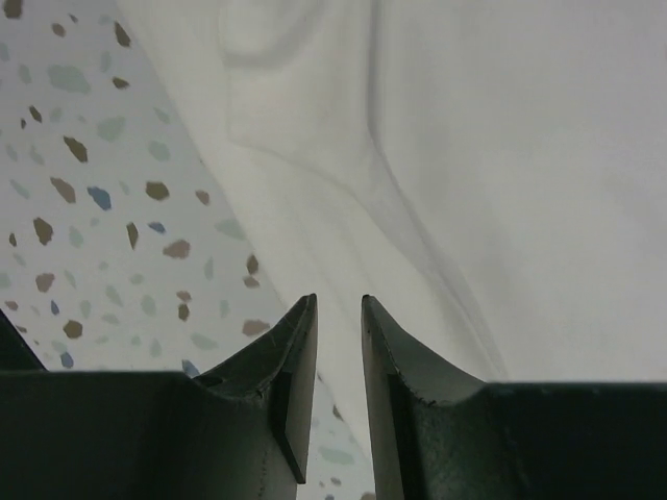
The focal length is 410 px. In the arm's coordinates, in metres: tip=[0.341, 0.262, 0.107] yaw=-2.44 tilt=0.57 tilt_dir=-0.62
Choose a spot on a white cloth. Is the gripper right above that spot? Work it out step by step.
White cloth: at (452, 160)
Where the gripper would land: (365, 235)
Offset right in the image ≈ 0.046 m
Offset up in the image ≈ 0.044 m
Image right, in the arm's axes = (cos(yaw), sin(yaw)) = (cos(-2.44), sin(-2.44)) = (-0.764, -0.645)
Image up, in the arm's axes = (-sin(yaw), cos(yaw)) = (0.645, -0.764)
Move = offset right × image right + offset up × image up = 0.046 × (-0.764, -0.645) + 0.044 × (0.645, -0.764) = (-0.007, -0.063) m
Target = tip + move = (0.341, 0.262) + (-0.007, -0.063) = (0.334, 0.199) m
Distance to move = √((-0.007)² + (-0.063)²) = 0.063 m
Lined up (within 0.02 m)? 0.063 ≥ 0.02, so no
